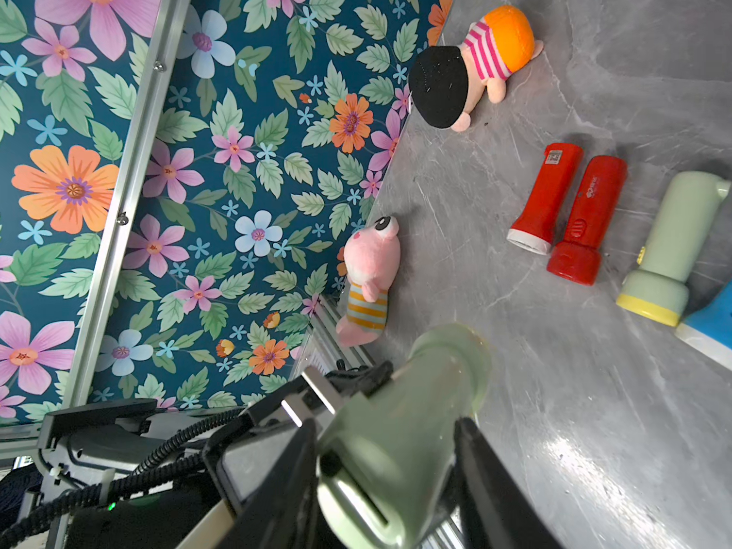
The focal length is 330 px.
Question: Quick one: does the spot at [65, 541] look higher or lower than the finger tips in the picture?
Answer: lower

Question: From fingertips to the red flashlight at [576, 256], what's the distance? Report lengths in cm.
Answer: 29.5

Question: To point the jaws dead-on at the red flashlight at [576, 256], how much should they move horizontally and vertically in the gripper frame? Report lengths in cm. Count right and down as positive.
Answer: [18.8, 5.9]

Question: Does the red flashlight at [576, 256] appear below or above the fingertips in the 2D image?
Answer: above

